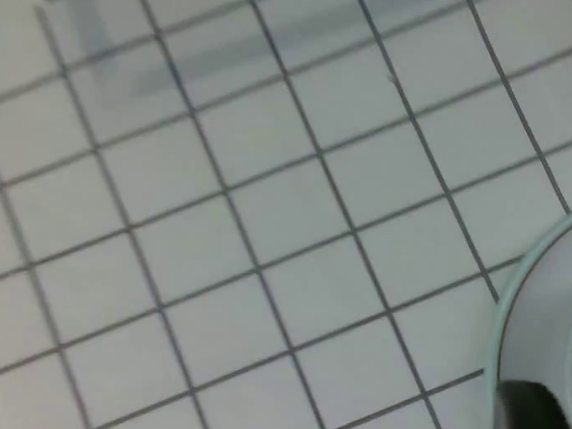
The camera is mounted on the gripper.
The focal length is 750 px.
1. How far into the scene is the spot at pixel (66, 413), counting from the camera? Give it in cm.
32.9 cm
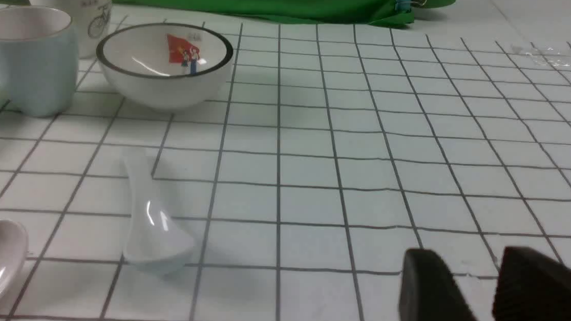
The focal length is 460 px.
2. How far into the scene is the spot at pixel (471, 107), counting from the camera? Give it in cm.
47.2 cm
